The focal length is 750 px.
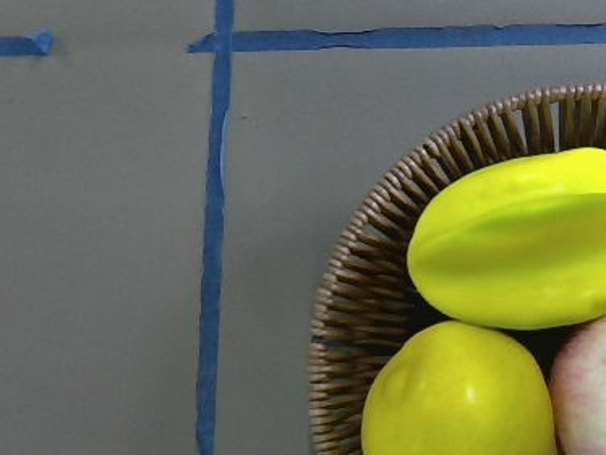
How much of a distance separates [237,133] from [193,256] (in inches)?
2.52

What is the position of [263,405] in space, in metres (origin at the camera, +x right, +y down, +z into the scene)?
(-0.019, 0.085, 0.357)

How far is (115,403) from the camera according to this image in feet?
1.219

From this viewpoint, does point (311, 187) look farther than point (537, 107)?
Yes

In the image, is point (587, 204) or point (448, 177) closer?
point (587, 204)

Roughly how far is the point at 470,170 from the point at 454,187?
0.78 inches

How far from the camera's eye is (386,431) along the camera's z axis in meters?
0.279

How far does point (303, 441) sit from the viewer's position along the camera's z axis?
0.351m

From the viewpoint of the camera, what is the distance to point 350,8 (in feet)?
1.214

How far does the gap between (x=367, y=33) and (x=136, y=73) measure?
0.117m

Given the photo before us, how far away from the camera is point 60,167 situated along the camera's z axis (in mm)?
390

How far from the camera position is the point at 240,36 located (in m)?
0.379

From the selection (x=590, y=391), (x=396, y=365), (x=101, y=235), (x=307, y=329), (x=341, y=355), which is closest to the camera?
(x=590, y=391)

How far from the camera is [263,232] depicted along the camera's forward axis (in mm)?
366

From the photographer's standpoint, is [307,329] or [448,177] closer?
[448,177]

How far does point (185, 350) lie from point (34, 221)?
0.336ft

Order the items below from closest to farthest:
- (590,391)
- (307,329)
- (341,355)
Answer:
(590,391), (341,355), (307,329)

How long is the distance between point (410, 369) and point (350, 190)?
0.108m

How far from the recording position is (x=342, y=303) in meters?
0.316

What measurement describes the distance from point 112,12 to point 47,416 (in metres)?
0.206

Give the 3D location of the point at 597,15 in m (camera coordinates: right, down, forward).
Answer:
(0.137, -0.099, 0.346)

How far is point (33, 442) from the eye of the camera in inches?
14.88

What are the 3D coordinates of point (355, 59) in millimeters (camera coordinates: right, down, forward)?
(26, -81, 367)
